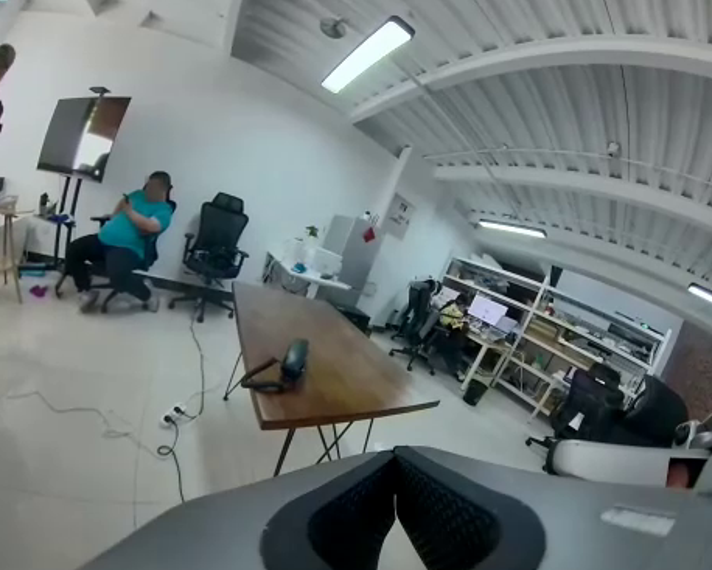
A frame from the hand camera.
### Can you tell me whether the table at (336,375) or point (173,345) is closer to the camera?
The table at (336,375) is closer to the camera.

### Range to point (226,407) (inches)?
Approximately 45.2 in.

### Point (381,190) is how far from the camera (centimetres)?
I'd say 324.0 cm.

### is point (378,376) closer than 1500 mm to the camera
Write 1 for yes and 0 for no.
1

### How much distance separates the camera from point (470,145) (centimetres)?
That's 212.9 cm.

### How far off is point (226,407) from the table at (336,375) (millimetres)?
Approximately 960 mm.

